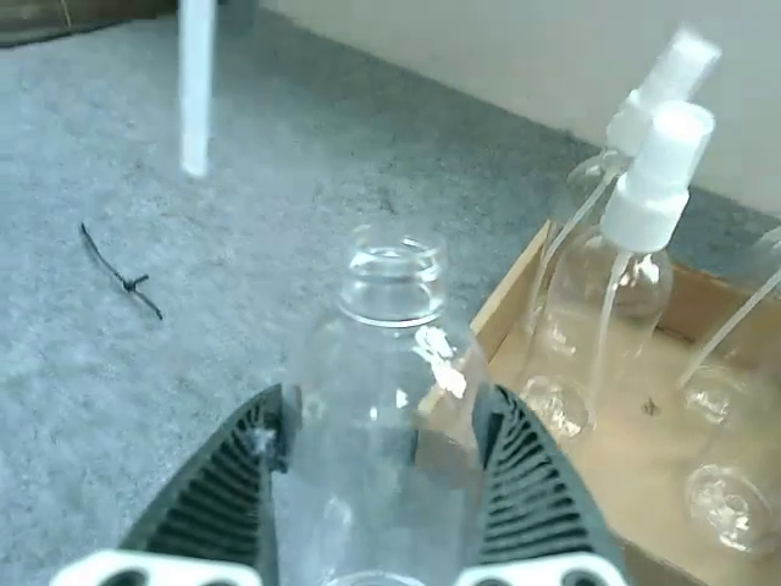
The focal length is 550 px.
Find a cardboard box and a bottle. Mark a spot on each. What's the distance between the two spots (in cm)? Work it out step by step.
Cardboard box: at (636, 460), depth ≈ 23.9 cm
Bottle: at (611, 283), depth ≈ 18.9 cm
Offset in the image plane ≈ 8.1 cm
Depth offset = 23.9 − 18.9 = 5.0 cm
Straight-line distance = √(offset in the image plane² + depth offset²) = √(8.1² + 5.0²) = 9.5 cm
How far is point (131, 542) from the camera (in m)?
0.077
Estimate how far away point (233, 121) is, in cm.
44.6
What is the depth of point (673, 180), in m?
0.165
